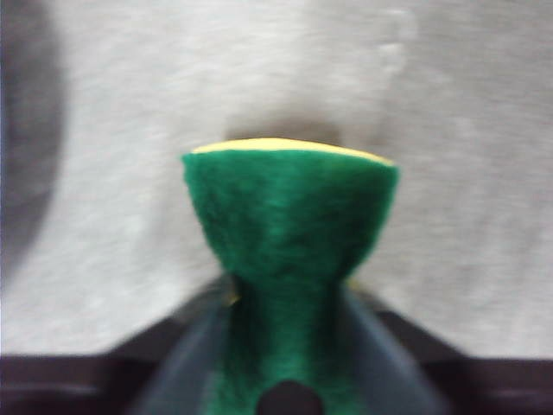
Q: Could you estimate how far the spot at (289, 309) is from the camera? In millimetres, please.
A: Looking through the camera, the spot at (289, 309) is about 120mm away.
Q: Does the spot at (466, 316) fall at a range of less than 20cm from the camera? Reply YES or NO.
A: YES
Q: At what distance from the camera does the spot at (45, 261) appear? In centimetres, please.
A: The camera sees the spot at (45, 261) at a depth of 14.7cm.
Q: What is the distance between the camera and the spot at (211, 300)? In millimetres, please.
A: Measured from the camera, the spot at (211, 300) is 107mm away.
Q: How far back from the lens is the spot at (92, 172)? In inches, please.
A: From the viewpoint of this photo, the spot at (92, 172) is 5.7in away.
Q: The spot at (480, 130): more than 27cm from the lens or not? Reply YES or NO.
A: NO
